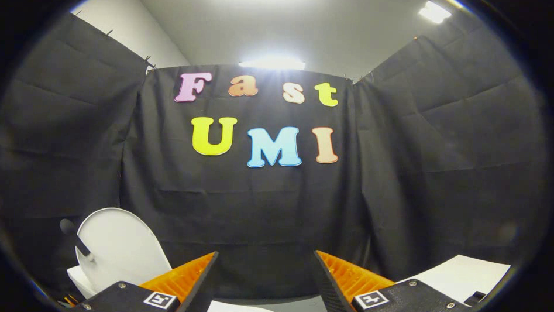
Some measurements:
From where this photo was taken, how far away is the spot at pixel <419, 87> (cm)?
86 centimetres
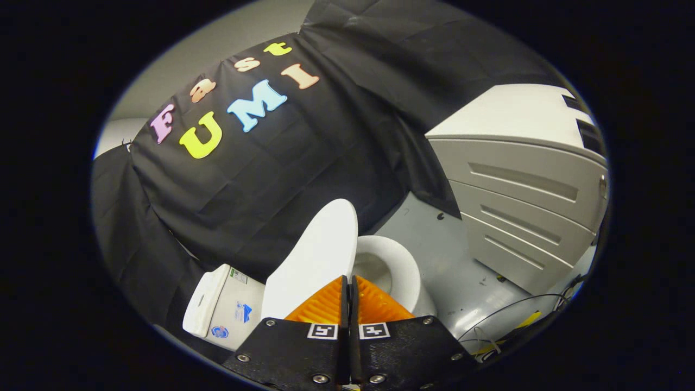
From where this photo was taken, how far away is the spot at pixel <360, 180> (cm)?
117 centimetres
